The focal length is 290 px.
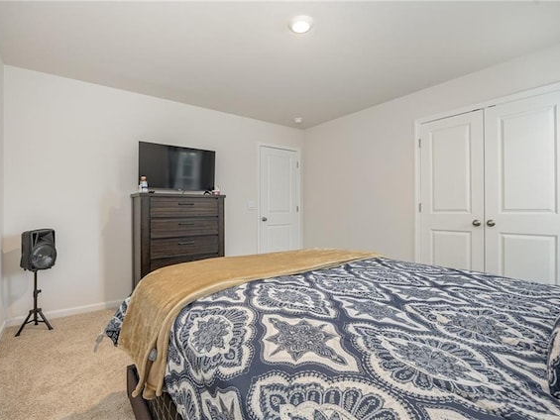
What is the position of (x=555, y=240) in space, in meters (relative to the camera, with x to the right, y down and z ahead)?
(2.33, 0.26, 2.51)

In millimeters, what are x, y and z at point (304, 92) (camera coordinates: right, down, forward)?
(281, -1346, 3326)

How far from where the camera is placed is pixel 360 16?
2.04 m

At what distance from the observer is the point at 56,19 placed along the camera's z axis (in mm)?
2017

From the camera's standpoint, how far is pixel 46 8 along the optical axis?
1915mm

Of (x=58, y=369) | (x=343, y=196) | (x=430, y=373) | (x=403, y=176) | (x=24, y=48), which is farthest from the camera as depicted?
(x=343, y=196)

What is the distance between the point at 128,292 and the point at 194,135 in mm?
2070

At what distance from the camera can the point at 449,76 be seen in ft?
9.91

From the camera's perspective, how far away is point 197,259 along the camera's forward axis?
3.16 meters

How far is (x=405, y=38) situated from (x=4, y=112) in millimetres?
3575

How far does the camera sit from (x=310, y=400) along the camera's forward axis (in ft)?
1.91

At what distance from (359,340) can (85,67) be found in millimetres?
3267

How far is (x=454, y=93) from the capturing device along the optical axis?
10.2ft

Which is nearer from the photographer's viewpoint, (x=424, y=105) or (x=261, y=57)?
(x=261, y=57)

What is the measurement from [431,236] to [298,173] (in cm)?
228

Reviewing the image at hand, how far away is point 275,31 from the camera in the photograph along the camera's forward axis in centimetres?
217

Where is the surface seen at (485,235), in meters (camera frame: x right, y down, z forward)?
(2.02, 0.25, 2.90)

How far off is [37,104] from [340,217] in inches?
148

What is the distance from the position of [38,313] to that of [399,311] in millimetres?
3216

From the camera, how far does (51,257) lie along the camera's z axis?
98.0 inches

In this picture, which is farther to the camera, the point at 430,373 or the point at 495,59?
the point at 495,59

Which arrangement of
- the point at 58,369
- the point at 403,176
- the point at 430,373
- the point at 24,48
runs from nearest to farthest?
the point at 430,373 < the point at 58,369 < the point at 24,48 < the point at 403,176

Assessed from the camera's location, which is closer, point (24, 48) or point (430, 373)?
point (430, 373)
